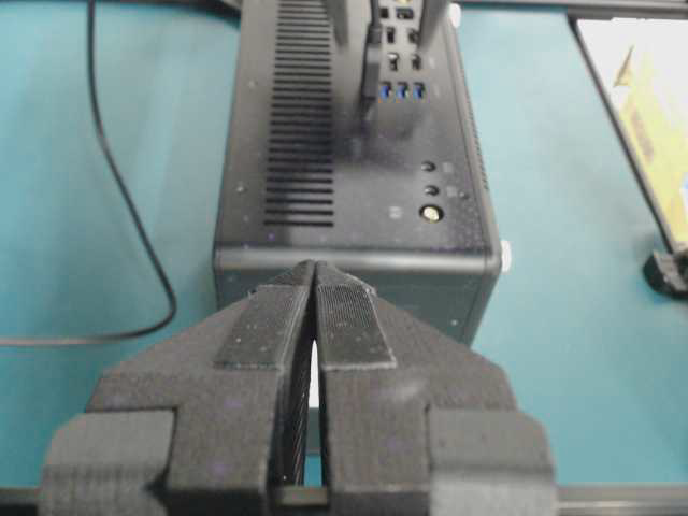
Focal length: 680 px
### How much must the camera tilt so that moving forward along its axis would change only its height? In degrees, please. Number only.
38

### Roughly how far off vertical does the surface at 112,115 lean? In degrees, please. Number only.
90

